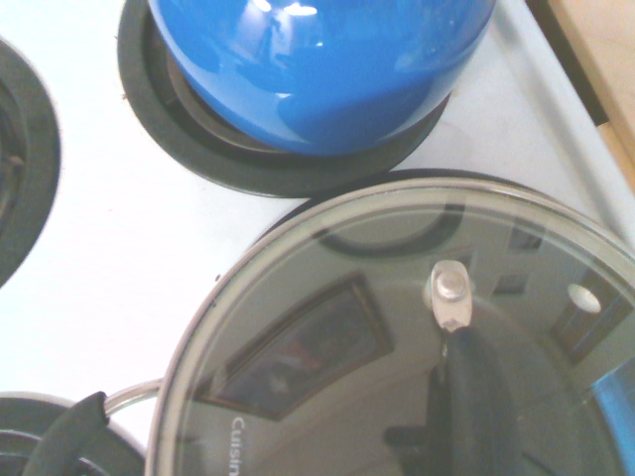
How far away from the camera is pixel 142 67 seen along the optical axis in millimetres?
364

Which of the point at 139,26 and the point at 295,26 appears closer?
the point at 295,26

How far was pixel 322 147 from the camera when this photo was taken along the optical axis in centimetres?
31.7

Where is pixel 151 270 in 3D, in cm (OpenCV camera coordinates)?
(-9.5, 2.1, 34.1)

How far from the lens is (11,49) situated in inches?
14.42

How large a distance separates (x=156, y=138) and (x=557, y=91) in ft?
0.82

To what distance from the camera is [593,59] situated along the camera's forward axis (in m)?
0.39

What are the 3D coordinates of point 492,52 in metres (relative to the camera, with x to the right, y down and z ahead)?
(0.111, -0.115, 0.387)

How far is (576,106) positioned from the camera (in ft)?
1.25

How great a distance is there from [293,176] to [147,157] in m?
0.09

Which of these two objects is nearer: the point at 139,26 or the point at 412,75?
the point at 412,75

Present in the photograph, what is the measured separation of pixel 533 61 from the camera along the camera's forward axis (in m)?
0.39

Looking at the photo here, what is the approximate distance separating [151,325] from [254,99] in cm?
14.0

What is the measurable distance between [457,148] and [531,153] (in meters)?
0.04

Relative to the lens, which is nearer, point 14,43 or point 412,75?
point 412,75

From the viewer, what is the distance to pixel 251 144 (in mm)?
356

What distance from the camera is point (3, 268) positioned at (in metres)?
0.34
